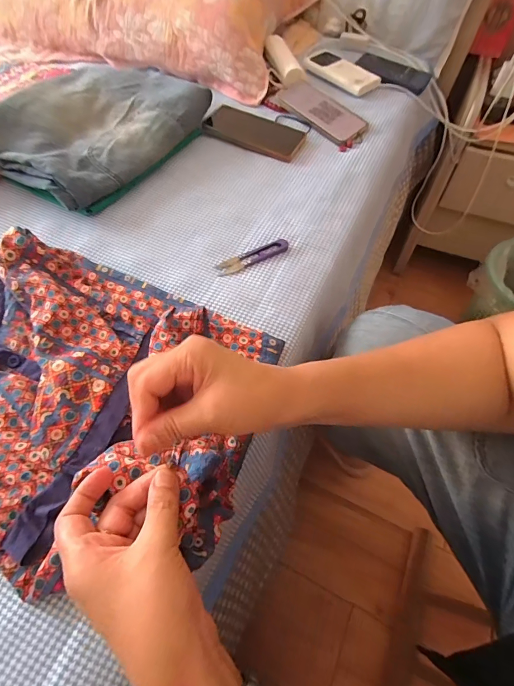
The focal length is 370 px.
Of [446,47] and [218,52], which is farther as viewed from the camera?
[446,47]

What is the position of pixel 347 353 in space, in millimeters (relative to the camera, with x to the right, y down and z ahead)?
(105, 11, 446)

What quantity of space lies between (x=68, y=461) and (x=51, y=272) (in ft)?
0.748

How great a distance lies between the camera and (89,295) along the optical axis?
40.6 cm

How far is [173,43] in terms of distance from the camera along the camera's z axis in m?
0.665

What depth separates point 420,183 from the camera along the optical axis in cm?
96.8

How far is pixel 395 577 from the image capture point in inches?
28.78

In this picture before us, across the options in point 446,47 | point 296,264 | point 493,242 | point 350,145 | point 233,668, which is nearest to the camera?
point 233,668

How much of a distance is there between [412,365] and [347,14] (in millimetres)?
867

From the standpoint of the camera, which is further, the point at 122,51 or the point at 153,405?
the point at 122,51

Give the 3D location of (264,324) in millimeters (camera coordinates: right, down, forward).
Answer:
(8, -23, 438)

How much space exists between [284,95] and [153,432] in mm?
667

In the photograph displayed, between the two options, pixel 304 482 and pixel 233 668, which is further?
pixel 304 482

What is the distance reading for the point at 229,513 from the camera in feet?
1.015

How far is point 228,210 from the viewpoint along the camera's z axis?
527 mm

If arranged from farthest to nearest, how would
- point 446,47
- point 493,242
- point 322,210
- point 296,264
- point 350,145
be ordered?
point 493,242
point 446,47
point 350,145
point 322,210
point 296,264

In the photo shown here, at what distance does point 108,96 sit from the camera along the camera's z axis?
0.569 metres

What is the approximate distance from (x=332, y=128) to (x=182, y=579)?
676 millimetres

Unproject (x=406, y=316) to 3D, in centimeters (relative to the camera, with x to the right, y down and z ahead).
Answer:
(16.8, -3.1, 42.7)

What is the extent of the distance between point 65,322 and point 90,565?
245 mm

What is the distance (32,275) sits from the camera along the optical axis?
39.1 centimetres

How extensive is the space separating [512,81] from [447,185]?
216mm

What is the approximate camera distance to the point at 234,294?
1.483 ft
